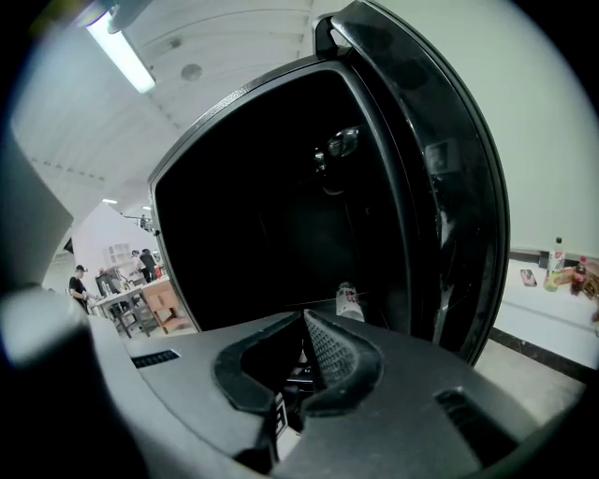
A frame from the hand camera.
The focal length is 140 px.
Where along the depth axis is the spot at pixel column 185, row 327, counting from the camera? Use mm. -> The spot at pixel column 185, row 327 has a depth from the camera of 1606 millimeters.
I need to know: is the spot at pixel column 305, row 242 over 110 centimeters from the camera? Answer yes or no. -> no
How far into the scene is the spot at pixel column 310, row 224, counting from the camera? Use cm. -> The spot at pixel column 310, row 224 lies at roughly 44.9 centimeters from the camera.
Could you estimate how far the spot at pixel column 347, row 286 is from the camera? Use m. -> The distance from the camera to the spot at pixel column 347, row 286 is 0.426 meters.
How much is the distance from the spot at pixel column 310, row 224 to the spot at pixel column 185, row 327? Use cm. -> The distance of the spot at pixel column 310, row 224 from the spot at pixel column 185, row 327 is about 256.7 centimeters.
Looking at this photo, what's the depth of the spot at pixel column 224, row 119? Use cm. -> The z-distance from the camera to the spot at pixel column 224, row 119 is 13.2 centimeters.
